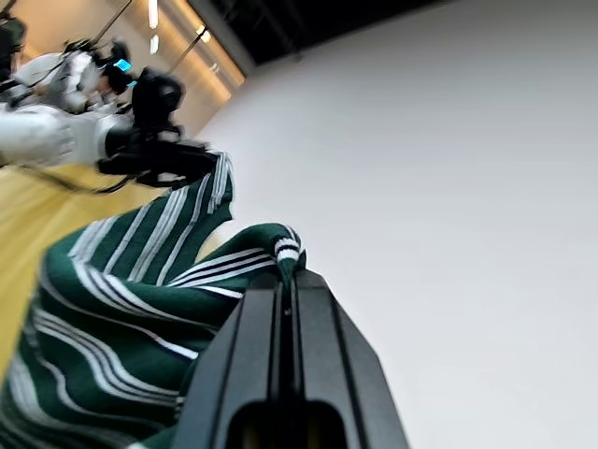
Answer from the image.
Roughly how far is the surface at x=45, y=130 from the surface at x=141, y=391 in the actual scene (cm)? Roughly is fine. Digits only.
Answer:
37
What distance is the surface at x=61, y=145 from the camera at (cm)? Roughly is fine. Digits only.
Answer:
34
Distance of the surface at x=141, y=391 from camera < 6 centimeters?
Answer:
No
